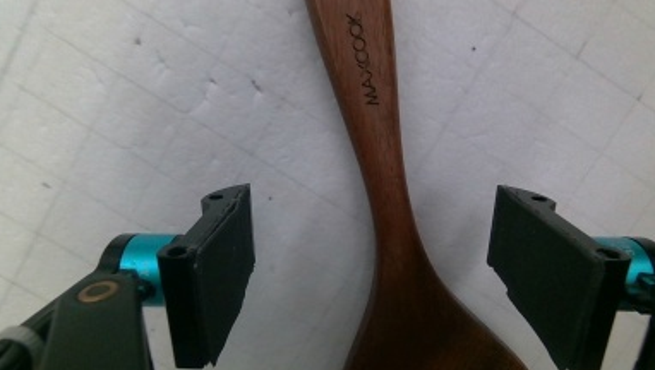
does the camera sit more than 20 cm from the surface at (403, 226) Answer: No
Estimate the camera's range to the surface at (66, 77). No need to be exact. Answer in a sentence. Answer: Measured from the camera, the surface at (66, 77) is 12 cm away.
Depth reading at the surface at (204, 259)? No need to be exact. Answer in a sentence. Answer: Measured from the camera, the surface at (204, 259) is 7 cm away.
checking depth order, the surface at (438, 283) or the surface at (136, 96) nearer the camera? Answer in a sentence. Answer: Of the surface at (438, 283) and the surface at (136, 96), the shallower in depth is the surface at (438, 283).
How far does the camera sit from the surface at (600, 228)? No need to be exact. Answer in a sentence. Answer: The range from the camera to the surface at (600, 228) is 12 cm.
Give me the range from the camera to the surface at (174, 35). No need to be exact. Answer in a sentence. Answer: The distance from the camera to the surface at (174, 35) is 11 cm.
